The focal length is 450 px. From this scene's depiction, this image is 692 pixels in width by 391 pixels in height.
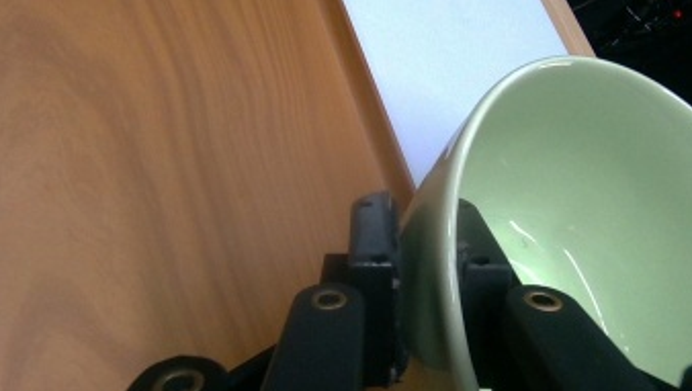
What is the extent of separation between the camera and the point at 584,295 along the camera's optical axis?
183 mm

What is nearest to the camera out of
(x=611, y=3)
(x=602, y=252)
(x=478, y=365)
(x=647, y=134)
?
(x=478, y=365)

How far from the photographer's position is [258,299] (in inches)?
6.38

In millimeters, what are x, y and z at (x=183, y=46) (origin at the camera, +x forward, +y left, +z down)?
(192, 68, -63)

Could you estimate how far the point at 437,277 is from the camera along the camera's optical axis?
3.07 inches

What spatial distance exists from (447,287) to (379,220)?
23mm

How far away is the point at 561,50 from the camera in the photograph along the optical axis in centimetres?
37.1

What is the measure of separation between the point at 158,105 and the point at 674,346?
21.9 cm

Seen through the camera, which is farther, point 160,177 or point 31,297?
point 160,177

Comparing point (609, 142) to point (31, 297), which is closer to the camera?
point (31, 297)

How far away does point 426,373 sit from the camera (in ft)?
0.273

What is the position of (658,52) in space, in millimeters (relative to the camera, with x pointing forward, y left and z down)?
(1485, -1071, -492)

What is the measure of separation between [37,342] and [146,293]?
31 mm

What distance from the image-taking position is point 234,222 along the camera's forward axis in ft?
0.558

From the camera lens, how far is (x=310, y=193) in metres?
0.191

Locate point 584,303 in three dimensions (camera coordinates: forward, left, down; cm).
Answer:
(18.3, -10.1, 4.6)

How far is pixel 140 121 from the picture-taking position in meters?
0.169

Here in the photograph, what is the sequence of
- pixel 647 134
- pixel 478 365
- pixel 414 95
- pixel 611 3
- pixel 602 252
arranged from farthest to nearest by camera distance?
pixel 611 3 → pixel 414 95 → pixel 602 252 → pixel 647 134 → pixel 478 365

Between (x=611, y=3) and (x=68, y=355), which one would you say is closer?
(x=68, y=355)

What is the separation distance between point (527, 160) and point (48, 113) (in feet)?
0.571

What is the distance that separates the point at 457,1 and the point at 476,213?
0.900 ft

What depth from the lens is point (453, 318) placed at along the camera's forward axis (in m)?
0.074

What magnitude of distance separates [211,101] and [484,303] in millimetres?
148
